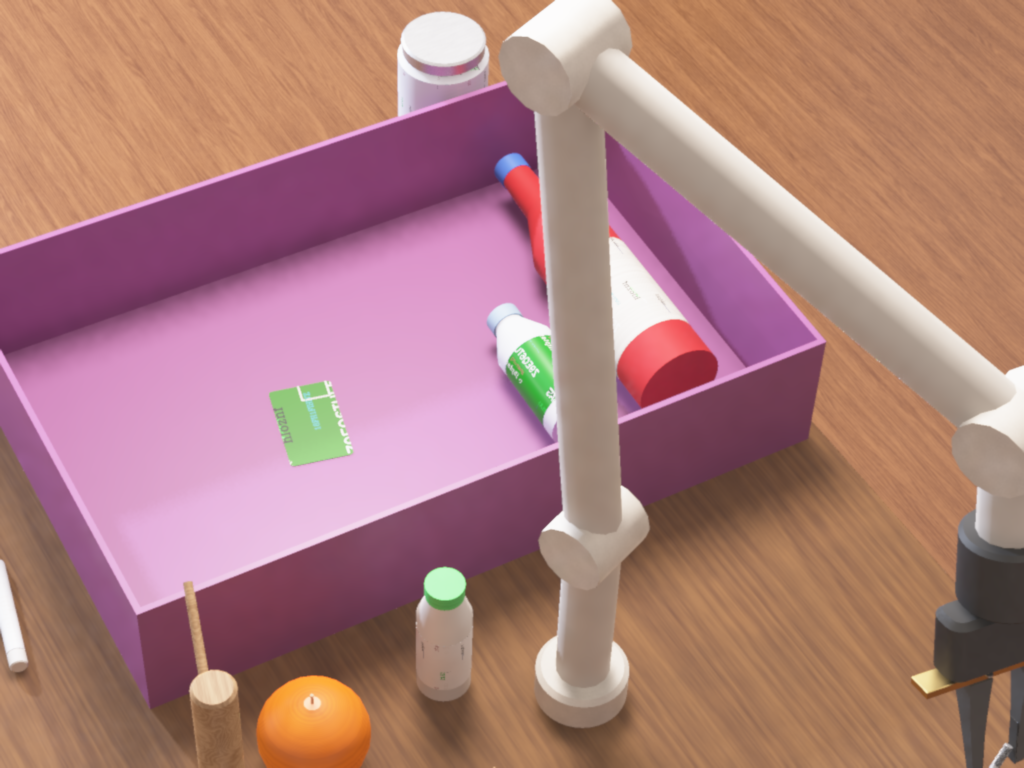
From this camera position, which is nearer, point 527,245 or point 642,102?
point 642,102

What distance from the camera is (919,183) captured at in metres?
3.380

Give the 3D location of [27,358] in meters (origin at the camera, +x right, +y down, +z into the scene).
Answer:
(-0.417, -0.022, 2.062)

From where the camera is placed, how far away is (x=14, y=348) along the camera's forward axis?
2.065 metres

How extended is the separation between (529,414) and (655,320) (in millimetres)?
134

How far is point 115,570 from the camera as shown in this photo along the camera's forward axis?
1764mm

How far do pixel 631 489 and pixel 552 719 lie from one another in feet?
0.714

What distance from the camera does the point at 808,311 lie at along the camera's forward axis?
10.512ft

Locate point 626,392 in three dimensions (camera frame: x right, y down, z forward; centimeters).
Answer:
(9.8, 0.7, 205.6)

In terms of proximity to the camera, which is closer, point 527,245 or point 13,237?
point 527,245

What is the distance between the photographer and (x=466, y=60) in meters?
2.116

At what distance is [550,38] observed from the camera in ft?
4.540

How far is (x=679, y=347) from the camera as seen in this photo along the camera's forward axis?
199.0 cm

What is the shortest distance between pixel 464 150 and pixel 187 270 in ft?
0.906

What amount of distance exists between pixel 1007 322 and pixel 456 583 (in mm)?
1615

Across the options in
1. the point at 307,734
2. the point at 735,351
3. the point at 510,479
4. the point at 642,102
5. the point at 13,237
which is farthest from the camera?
the point at 13,237

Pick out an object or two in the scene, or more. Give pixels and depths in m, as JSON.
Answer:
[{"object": "card", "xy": [310, 423], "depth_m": 2.021}]

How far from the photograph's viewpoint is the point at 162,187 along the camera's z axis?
3328mm
